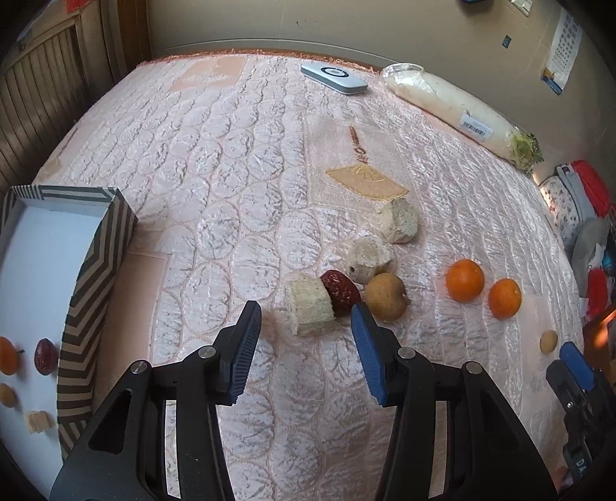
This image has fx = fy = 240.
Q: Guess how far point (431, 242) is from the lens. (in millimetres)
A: 173 mm
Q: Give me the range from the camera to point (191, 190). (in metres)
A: 0.161 m
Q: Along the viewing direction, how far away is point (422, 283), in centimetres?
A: 15.6 cm
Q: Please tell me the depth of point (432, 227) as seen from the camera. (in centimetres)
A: 18.3 cm
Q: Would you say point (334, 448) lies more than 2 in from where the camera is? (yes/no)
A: yes
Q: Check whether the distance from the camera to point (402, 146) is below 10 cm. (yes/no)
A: no
